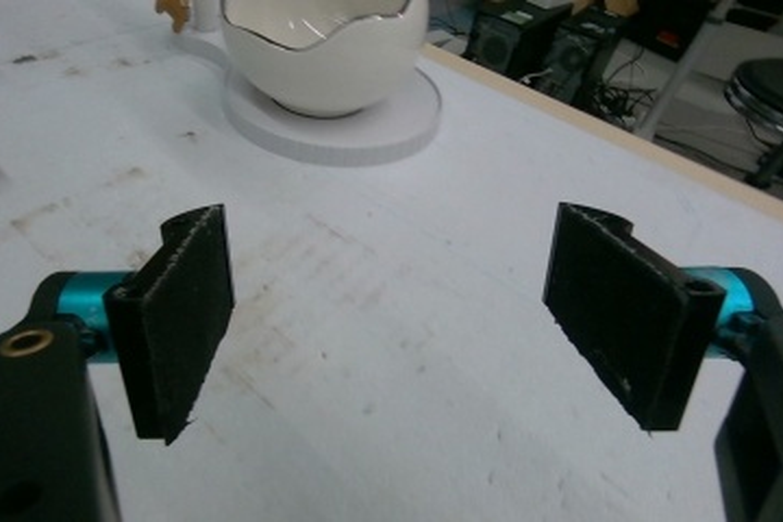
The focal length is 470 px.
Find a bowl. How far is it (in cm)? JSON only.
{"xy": [325, 53], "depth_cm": 27.1}
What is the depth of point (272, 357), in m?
0.209
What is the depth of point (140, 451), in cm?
17.5
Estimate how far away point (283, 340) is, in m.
0.216
